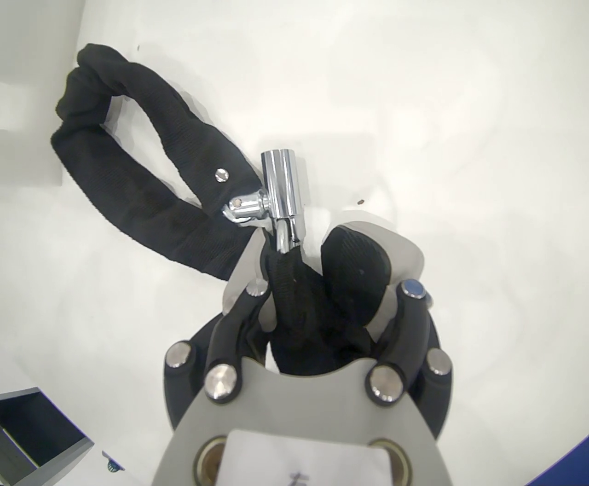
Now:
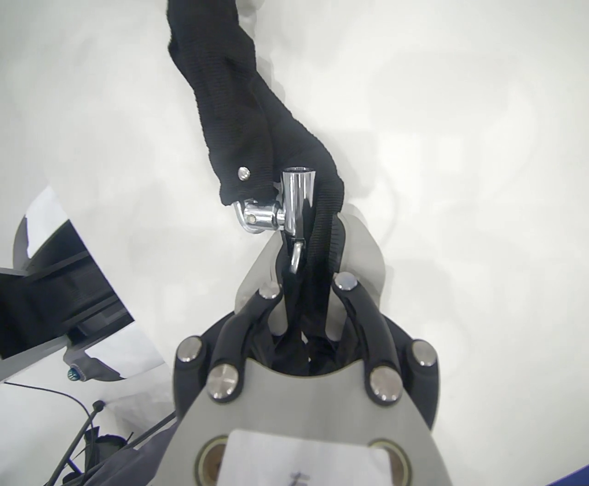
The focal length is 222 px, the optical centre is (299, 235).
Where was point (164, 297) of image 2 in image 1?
[77, 406]
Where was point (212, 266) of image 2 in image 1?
[90, 377]
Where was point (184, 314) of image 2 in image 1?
[93, 417]
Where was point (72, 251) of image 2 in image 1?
hidden
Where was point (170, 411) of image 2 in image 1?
hidden
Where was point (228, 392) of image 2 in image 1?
on the gripper
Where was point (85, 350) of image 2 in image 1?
hidden
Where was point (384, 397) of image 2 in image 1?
on the gripper
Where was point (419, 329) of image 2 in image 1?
hidden
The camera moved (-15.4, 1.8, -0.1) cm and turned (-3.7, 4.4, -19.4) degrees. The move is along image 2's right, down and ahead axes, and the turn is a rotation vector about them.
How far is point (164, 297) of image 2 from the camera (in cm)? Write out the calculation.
Same point in image 1: (77, 406)
Lens distortion: too large to triangulate
Estimated depth ≈ 16.9 cm
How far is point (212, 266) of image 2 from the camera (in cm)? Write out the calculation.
Same point in image 1: (90, 377)
Lens distortion: too large to triangulate
Estimated depth ≈ 15.8 cm
